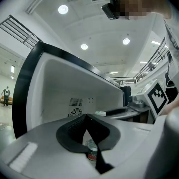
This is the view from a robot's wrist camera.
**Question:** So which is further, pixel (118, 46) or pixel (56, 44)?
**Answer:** Pixel (118, 46) sits farther back.

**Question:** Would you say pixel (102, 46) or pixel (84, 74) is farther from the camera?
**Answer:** It would be pixel (102, 46).

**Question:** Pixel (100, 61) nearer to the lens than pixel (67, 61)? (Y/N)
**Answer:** N

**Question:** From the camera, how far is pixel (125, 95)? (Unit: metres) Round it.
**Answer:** That's 0.3 meters.

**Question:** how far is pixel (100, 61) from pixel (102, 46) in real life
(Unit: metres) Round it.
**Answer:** It comes to 2.0 meters.

